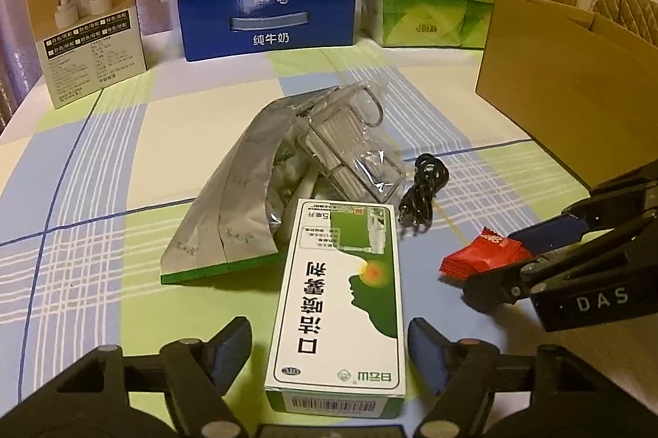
[INFO] depth to the green-and-white medicine carton at (x=341, y=294): 17 centimeters
[INFO] the green-and-white medicine carton at (x=341, y=294) grip opening: 5 centimeters
